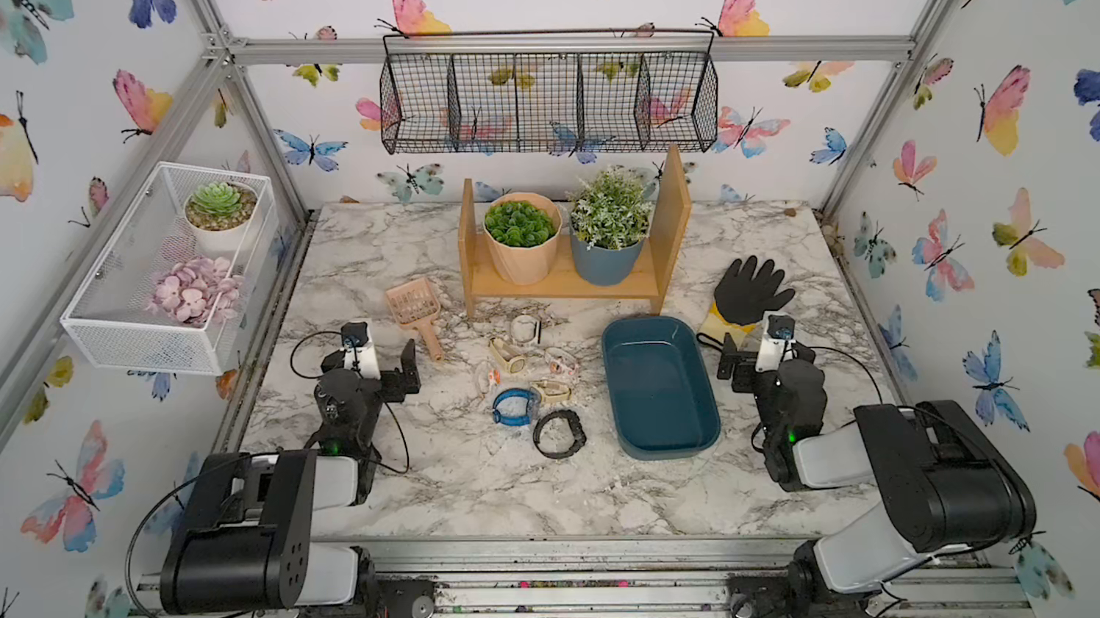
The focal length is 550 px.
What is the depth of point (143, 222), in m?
0.728
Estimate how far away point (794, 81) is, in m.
1.029
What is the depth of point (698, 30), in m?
0.954
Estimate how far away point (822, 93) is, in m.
1.036
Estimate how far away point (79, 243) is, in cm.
65.4
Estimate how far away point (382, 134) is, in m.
0.908
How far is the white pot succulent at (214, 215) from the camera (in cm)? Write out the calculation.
Edges: (182, 204), (247, 226)
True size ≈ 8.8 cm
Size in the image = √((247 - 182)² + (226 - 204)²) = 69 px
Distance from the camera = focal length · true size / size in the image = 550 · 8.8 / 69 = 70.1 cm
